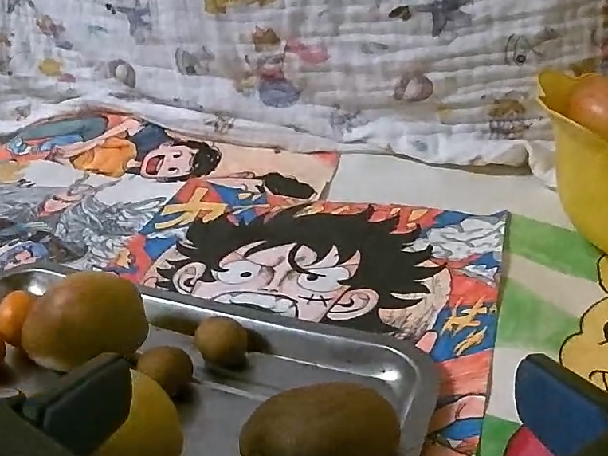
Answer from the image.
Give me the width of the kiwi at (221,340), please. Reply in plain English. I'd estimate 0.029 metres.
How far is the metal tray at (292,355) from where the picture was taken? Reply in plain English. 0.315 metres.
Let me know the depth of the round yellow-brown fruit at (88,315). Reply in plain English. I'd say 0.286 metres.
